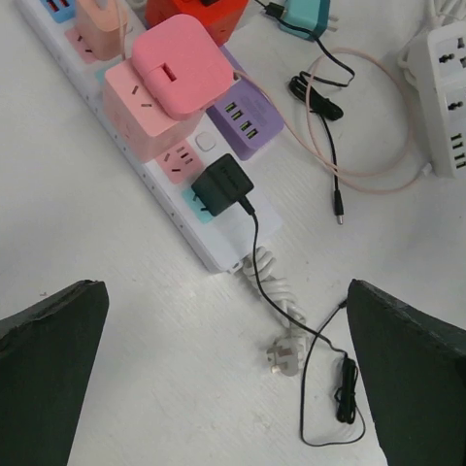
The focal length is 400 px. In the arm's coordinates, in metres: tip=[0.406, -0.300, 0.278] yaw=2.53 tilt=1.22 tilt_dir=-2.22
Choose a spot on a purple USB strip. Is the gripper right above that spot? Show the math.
Purple USB strip: at (247, 118)
Where the gripper would land: (175, 332)
Gap right in the image ~ 0.057 m
Gap up in the image ~ 0.182 m
Image right, in the arm's axes = (cos(yaw), sin(yaw)) = (cos(2.53), sin(2.53)) = (-0.819, 0.574)
Image up, in the arm's axes = (-sin(yaw), cos(yaw)) = (-0.574, -0.819)
Move = gap right * image right + gap up * image up = 0.057 * (-0.819, 0.574) + 0.182 * (-0.574, -0.819) = (-0.151, -0.116) m
Target = tip + move = (0.406, -0.300) + (-0.151, -0.116) = (0.255, -0.416) m
Distance to move = sqrt((-0.151)**2 + (-0.116)**2) = 0.190 m
Lined up (within 0.02 m)? 0.190 >= 0.02, so no
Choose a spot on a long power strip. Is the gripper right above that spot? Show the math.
Long power strip: at (217, 235)
Where the gripper would land: (175, 332)
Gap right in the image ~ 0.033 m
Gap up in the image ~ 0.080 m
Image right, in the arm's axes = (cos(yaw), sin(yaw)) = (cos(2.53), sin(2.53)) = (-0.819, 0.574)
Image up, in the arm's axes = (-sin(yaw), cos(yaw)) = (-0.574, -0.819)
Move = gap right * image right + gap up * image up = 0.033 * (-0.819, 0.574) + 0.080 * (-0.574, -0.819) = (-0.073, -0.047) m
Target = tip + move = (0.406, -0.300) + (-0.073, -0.047) = (0.333, -0.347) m
Distance to move = sqrt((-0.073)**2 + (-0.047)**2) = 0.087 m
Lined up (within 0.02 m)? 0.087 >= 0.02, so no
